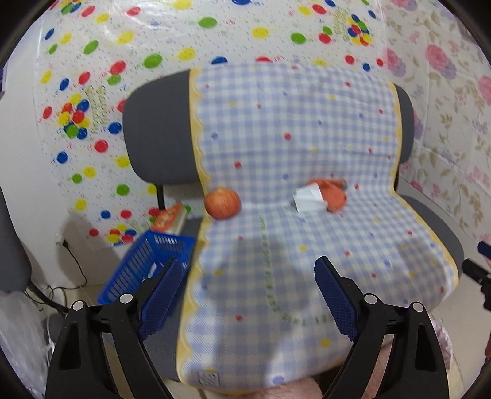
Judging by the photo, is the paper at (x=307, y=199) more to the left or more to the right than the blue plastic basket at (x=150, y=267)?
Right.
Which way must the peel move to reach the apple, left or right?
Left.
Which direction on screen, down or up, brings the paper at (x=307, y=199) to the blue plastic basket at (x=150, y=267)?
Down.
